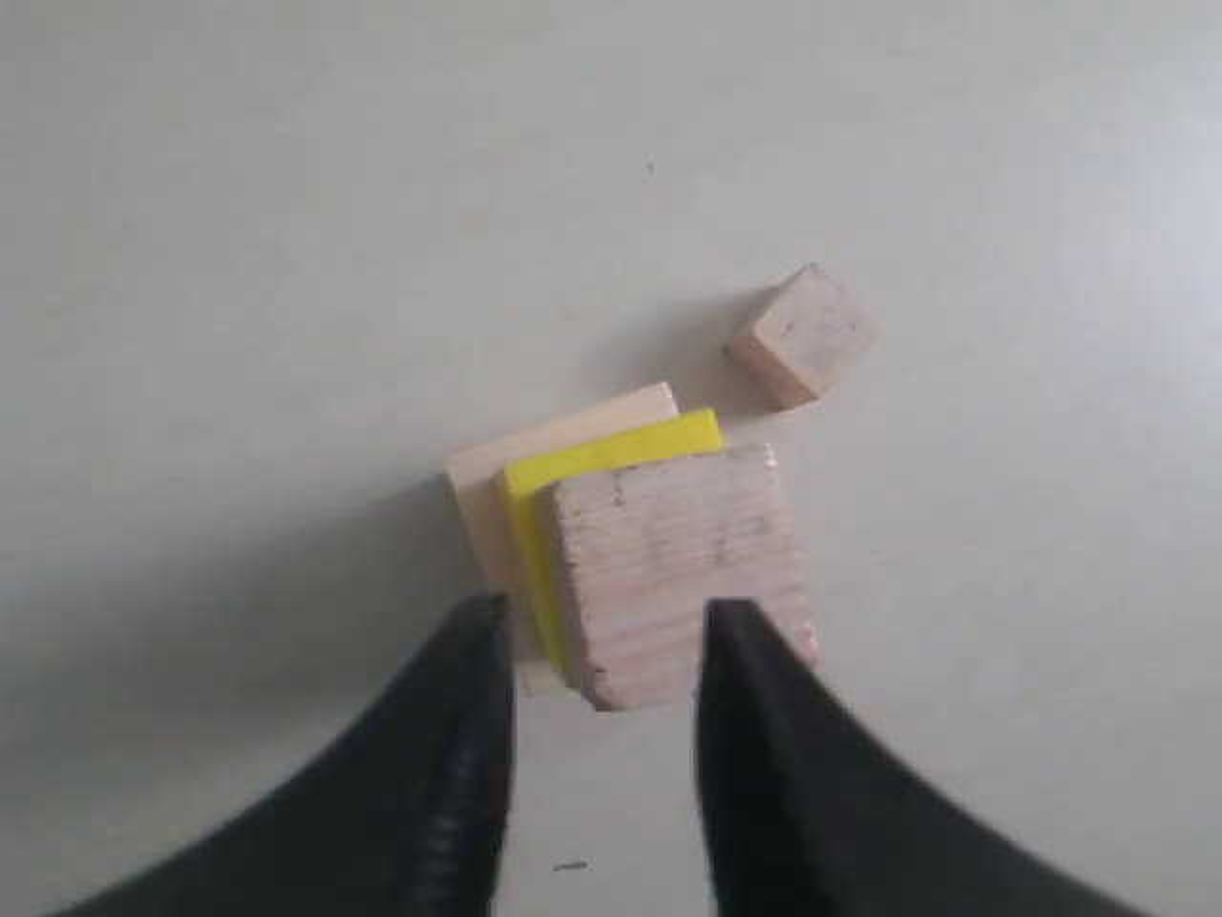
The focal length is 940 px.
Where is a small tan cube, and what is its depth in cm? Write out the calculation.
Pixel: (804, 339)
Endpoints: (761, 383), (845, 295)
Apparent span = √((845 - 761)² + (383 - 295)²) = 122 px
True span ≈ 5.0 cm
Depth = focal length · true span / apparent span = 940 · 5.0 / 122 = 38.5 cm
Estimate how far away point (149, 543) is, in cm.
35.9
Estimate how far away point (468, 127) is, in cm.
39.3
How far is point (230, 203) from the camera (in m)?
0.38
